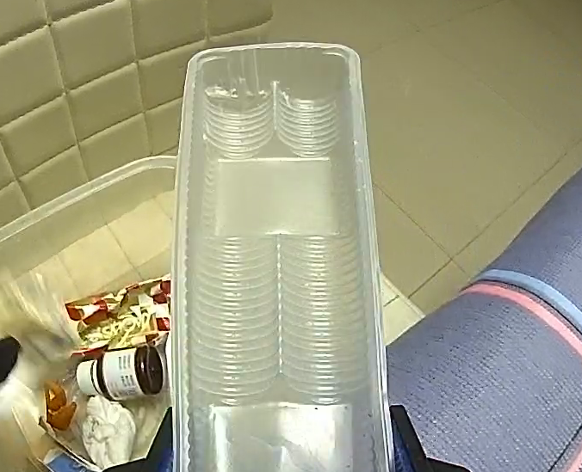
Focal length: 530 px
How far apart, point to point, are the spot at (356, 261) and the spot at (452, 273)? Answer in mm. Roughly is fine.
1019

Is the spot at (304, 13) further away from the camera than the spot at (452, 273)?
yes

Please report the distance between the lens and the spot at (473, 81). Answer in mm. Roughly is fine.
1480

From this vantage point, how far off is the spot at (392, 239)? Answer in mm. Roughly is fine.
1139

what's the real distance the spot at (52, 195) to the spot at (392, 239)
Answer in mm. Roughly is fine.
814

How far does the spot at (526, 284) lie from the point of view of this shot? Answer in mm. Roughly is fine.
205

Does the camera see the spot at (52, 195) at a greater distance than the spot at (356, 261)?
yes

